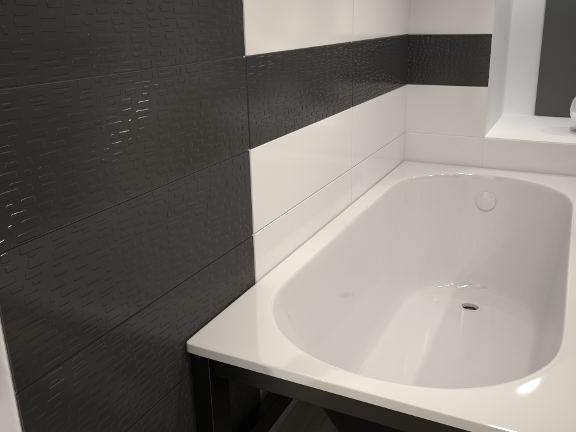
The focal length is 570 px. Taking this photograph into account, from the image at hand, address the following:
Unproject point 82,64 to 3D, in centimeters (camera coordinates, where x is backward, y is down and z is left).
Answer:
(-113, -30, 41)

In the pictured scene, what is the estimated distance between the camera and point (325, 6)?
212 cm

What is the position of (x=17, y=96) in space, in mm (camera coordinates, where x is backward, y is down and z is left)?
(-1011, -211, 478)

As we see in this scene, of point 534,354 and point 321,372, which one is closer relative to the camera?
point 321,372

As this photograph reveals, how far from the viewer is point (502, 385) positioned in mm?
1360

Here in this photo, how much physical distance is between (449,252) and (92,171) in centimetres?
243

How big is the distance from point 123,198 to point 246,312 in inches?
23.4

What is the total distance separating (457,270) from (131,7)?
2.50 meters

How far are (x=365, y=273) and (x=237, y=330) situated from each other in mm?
1084

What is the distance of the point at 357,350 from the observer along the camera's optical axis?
2.51m

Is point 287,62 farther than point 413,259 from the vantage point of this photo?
No

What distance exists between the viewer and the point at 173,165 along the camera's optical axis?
143 centimetres

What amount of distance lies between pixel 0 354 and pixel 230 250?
76 centimetres

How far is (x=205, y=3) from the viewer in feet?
4.79

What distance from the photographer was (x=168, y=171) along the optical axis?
142 cm

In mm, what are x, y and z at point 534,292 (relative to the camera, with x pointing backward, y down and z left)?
(-2920, 389, -1263)

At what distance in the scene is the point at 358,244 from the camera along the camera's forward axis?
251cm

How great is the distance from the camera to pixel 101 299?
1.27 meters

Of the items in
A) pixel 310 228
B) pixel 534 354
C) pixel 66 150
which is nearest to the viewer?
pixel 66 150

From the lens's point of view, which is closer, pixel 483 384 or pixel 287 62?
pixel 287 62

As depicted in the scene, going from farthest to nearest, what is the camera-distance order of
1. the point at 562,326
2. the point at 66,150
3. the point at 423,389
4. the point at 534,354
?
the point at 534,354 > the point at 562,326 > the point at 423,389 > the point at 66,150

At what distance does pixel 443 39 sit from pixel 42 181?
2.56 metres

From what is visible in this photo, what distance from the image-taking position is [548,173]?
307 centimetres
